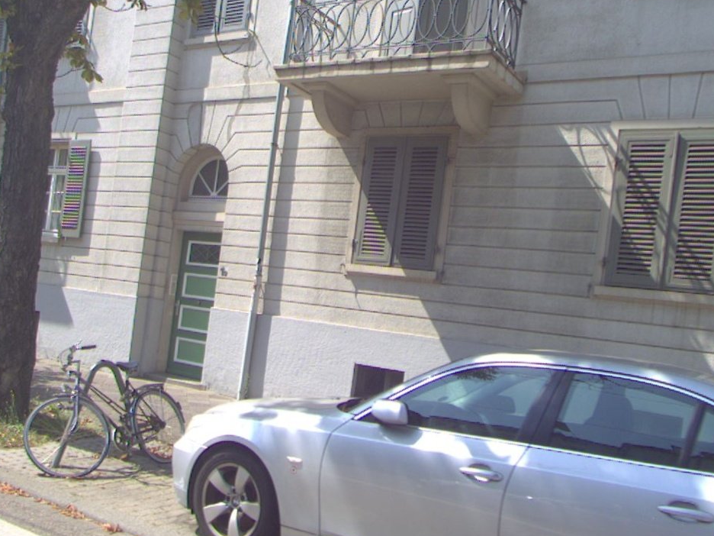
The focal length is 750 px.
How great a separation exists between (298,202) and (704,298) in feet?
17.9

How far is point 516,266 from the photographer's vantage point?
9.16m

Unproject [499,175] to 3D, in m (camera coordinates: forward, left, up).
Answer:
(9.40, -1.73, 1.09)

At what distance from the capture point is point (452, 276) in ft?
31.4

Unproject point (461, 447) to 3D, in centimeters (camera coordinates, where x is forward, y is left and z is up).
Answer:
(385, -53, -89)

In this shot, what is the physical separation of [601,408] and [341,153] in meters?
6.44

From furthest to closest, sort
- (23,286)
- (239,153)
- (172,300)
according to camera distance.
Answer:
1. (172,300)
2. (239,153)
3. (23,286)

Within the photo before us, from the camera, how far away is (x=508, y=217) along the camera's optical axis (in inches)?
365

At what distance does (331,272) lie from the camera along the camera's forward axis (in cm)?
1050

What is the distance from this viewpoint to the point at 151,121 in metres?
12.3

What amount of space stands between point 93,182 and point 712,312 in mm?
9745

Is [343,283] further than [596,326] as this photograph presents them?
Yes

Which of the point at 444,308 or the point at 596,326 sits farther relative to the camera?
the point at 444,308

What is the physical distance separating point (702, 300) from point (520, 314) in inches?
77.4

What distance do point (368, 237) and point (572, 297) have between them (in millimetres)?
2849

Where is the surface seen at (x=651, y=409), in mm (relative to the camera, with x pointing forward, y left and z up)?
(3574, -1379, -644)

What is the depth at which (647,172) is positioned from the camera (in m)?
8.56

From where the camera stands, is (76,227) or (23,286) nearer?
(23,286)

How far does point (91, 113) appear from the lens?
13126 mm

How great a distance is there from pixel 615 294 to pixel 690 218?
108cm

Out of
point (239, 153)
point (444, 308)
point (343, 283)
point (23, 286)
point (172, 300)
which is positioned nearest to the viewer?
point (23, 286)

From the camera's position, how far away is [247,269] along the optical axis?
1125 centimetres

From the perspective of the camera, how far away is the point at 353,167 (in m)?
10.5
